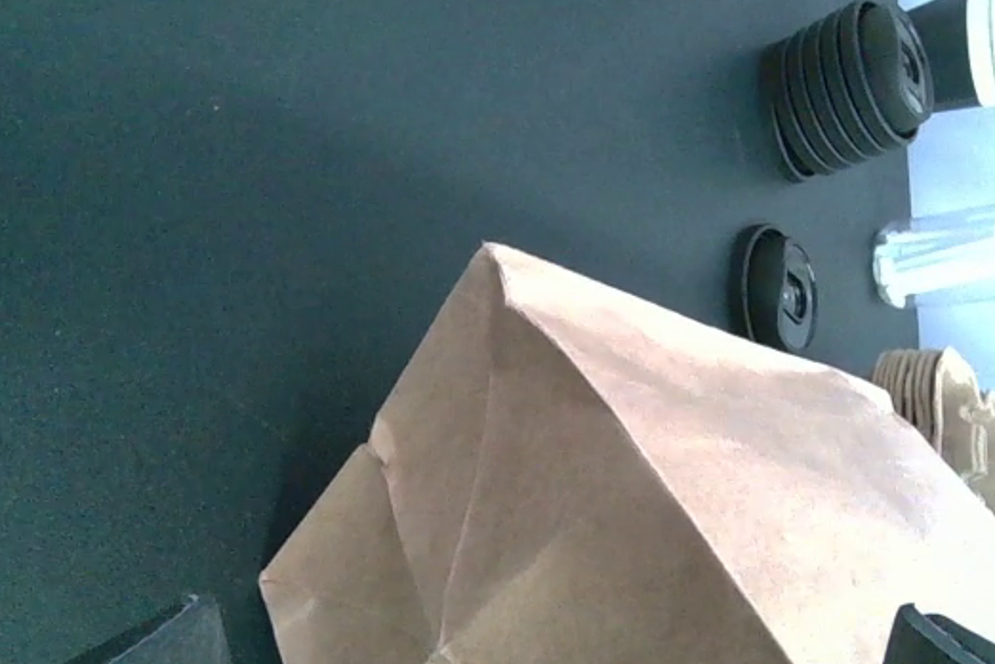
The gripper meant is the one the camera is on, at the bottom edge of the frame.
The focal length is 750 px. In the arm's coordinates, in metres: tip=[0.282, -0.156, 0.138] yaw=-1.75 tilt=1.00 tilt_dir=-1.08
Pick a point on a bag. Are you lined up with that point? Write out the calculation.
Bag: at (612, 560)
Going straight down, the gripper lands at: (141, 563)
Offset right in the image ≈ 0.031 m
Offset up in the image ≈ 0.009 m
Image right, in the arm's axes = (cos(yaw), sin(yaw)) = (cos(-1.75), sin(-1.75)) = (-0.178, -0.984)
Image up, in the arm's axes = (-sin(yaw), cos(yaw)) = (0.984, -0.178)
Move = offset right · image right + offset up · image up = 0.031 · (-0.178, -0.984) + 0.009 · (0.984, -0.178) = (0.003, -0.032) m
Target = tip + move = (0.282, -0.156) + (0.003, -0.032) = (0.285, -0.188) m
Distance to move = √(0.003² + (-0.032)²) = 0.032 m
Lined up (within 0.02 m)? 0.032 ≥ 0.02, so no
